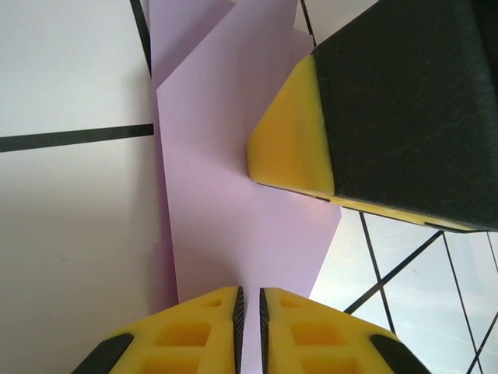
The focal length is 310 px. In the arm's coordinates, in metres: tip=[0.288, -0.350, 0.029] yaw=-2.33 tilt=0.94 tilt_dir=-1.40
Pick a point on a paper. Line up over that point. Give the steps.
Paper: at (247, 234)
Where the gripper would land: (216, 296)
Error right in the image ≈ 0.013 m
Error up in the image ≈ 0.022 m
Image right, in the arm's axes = (cos(yaw), sin(yaw)) = (cos(-2.33), sin(-2.33)) = (-0.688, -0.725)
Image up, in the arm's axes = (-sin(yaw), cos(yaw)) = (0.725, -0.688)
Move = error right · image right + error up · image up = 0.013 · (-0.688, -0.725) + 0.022 · (0.725, -0.688) = (0.007, -0.025) m
New position = tip + move = (0.288, -0.350) + (0.007, -0.025) = (0.295, -0.375) m
Distance to move = √(0.007² + (-0.025)²) = 0.026 m
Lined up before the move (within 0.02 m)? 0.026 ≥ 0.02, so no
